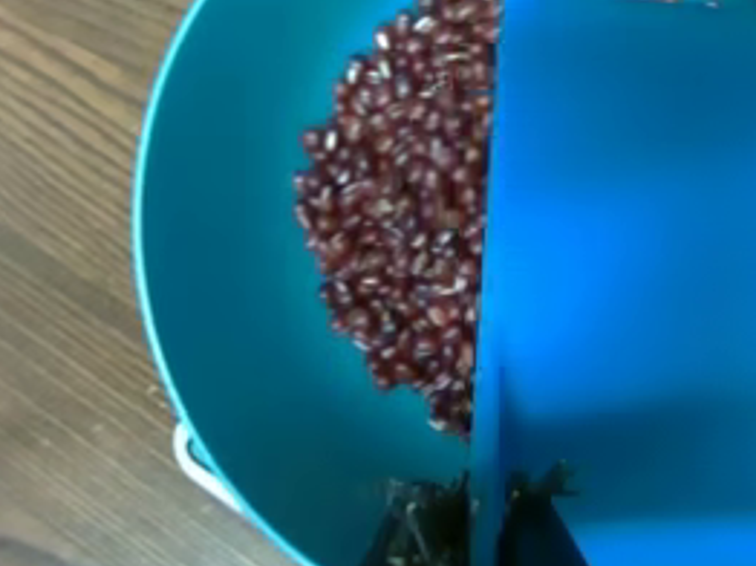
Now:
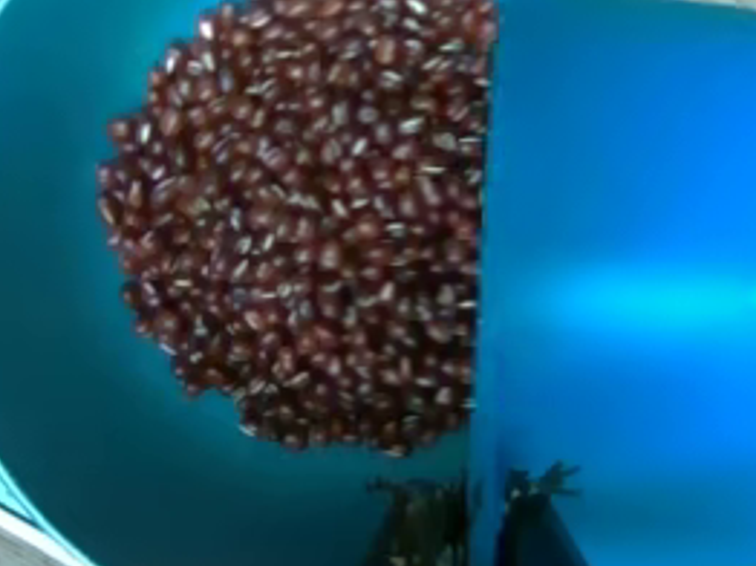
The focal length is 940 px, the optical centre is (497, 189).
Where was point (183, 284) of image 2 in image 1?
[371, 282]
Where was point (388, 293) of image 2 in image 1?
hidden
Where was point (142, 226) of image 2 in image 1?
[333, 228]
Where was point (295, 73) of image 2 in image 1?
[465, 74]
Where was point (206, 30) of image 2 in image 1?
[382, 40]
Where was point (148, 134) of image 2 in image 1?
[335, 142]
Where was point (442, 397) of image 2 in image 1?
hidden
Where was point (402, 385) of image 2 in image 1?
hidden
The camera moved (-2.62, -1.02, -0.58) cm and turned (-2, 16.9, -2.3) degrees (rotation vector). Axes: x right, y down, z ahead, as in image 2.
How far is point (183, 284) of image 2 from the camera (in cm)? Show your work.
In image 1: (371, 282)
Lens distortion: small
Without the rotation = (371, 282) rotated by (2, -16.9, 2.3) degrees = (65, 244)
Shift in x = 65 − 183 = -118 px
Pixels from centre = 65 − 497 = -432 px
Depth = (focal length × move right − pixels from centre × move ahead) ÷ shift = (940 × (-2.62) − (-432) × (-0.58)) ÷ (-118) = (-2462.8 − 250.56) ÷ (-118) = -2713.36 ÷ (-118) = 23.0 cm
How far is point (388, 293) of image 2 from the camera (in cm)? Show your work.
In image 1: hidden, so can't triangulate
Depth by eye ≈ 23.3 cm
